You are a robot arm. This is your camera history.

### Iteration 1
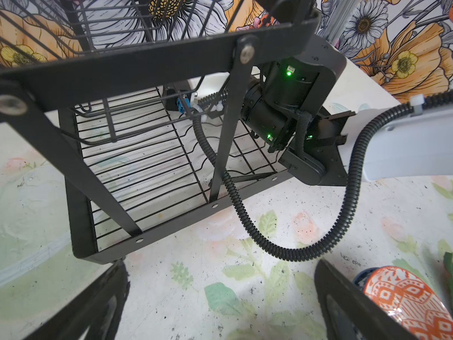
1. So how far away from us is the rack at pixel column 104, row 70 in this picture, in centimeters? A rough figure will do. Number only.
7
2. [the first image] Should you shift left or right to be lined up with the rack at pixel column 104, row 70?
left

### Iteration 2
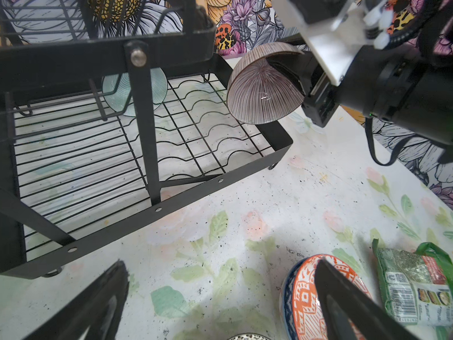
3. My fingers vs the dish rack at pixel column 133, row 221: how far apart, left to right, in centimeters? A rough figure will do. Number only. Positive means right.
-11
